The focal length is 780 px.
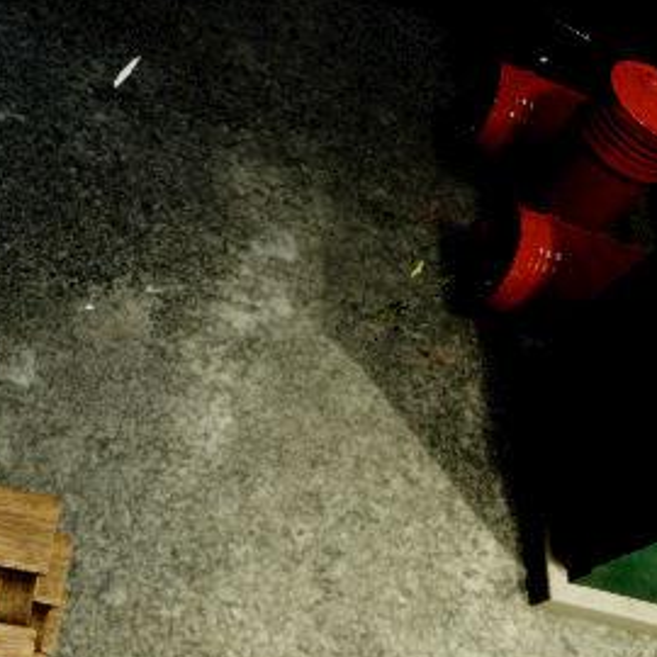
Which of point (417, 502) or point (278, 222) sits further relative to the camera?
point (278, 222)

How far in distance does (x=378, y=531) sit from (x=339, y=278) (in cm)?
144

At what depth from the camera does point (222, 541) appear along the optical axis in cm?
317

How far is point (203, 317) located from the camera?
379 cm

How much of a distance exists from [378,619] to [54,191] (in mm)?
2550

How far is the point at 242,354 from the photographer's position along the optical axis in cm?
377

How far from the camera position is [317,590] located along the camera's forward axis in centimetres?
325

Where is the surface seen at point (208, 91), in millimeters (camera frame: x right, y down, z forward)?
(-745, -1384, 4745)

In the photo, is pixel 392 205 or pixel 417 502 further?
pixel 392 205

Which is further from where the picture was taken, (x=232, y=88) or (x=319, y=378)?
(x=232, y=88)

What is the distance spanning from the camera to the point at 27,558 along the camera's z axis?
153 centimetres

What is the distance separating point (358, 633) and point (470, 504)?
957 mm

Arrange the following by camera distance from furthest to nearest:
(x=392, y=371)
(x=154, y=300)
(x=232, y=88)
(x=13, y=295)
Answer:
(x=232, y=88), (x=392, y=371), (x=154, y=300), (x=13, y=295)

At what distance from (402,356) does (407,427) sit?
427 millimetres

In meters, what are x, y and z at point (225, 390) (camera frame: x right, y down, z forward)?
(-0.50, 0.30, 3.61)

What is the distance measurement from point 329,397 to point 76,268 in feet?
4.50

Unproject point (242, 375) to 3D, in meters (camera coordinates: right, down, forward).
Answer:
(-0.43, 0.24, 3.70)

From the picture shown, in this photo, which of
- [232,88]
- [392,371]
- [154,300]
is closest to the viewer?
[154,300]

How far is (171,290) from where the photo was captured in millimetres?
3792

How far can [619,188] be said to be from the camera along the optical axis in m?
4.60

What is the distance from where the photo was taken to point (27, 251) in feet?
11.6

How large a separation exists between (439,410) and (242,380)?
3.57 ft

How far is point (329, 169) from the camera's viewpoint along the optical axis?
483 cm
